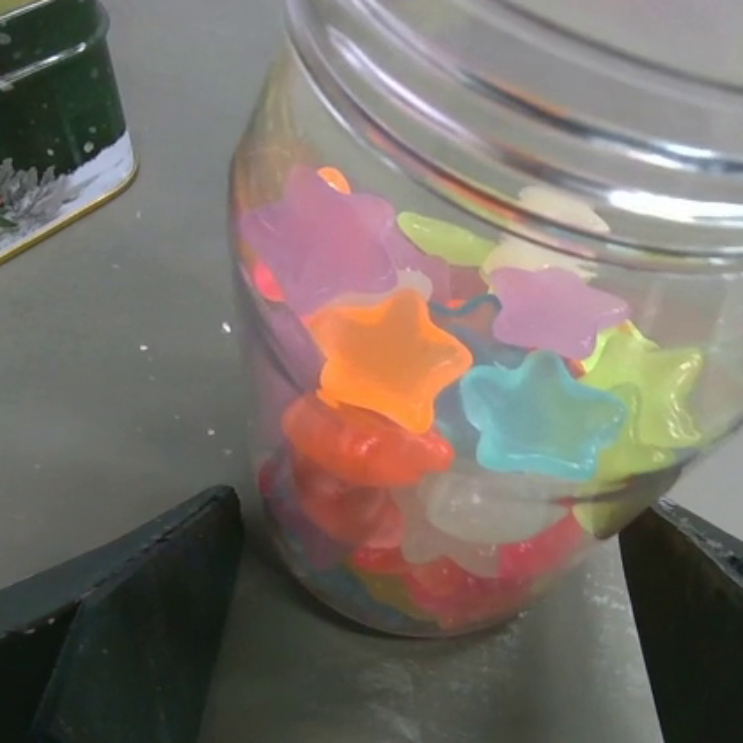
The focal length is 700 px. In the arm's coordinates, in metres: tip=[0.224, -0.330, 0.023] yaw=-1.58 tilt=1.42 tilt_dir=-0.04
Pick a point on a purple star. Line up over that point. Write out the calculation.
Purple star: pixel (297, 234)
Where the gripper would land: (418, 526)
Offset right in the image ≈ -0.027 m
Offset up in the image ≈ 0.009 m
Image right, in the arm's axes = (cos(yaw), sin(yaw)) = (cos(-1.58), sin(-1.58)) = (-0.009, -1.000)
Image up, in the arm's axes = (-sin(yaw), cos(yaw)) = (1.000, -0.009)
Move = offset right * image right + offset up * image up = -0.027 * (-0.009, -1.000) + 0.009 * (1.000, -0.009) = (0.009, 0.027) m
Target = tip + move = (0.224, -0.330) + (0.009, 0.027) = (0.233, -0.303) m
Length of the move = sqrt(0.009^2 + 0.027^2) = 0.028 m
Lined up before the move (within 0.02 m)? 0.028 >= 0.02, so no
